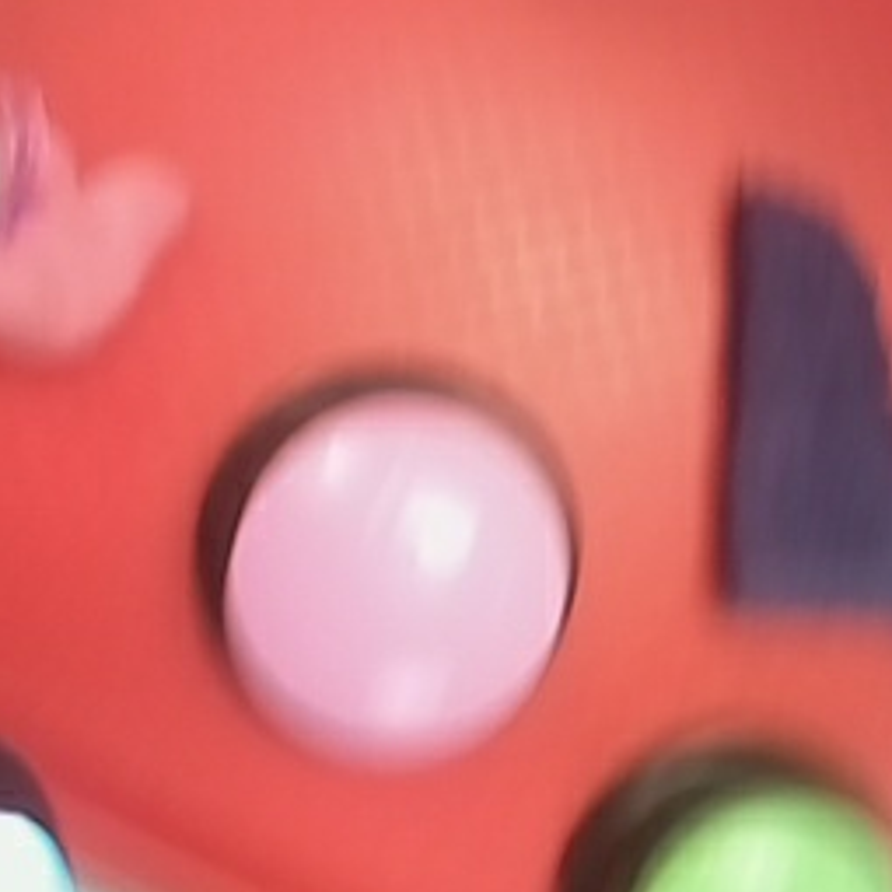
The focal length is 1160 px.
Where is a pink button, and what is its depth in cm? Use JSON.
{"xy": [400, 578], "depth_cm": 23.8}
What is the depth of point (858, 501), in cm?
27.6
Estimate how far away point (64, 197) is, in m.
0.228
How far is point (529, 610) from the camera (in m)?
0.244
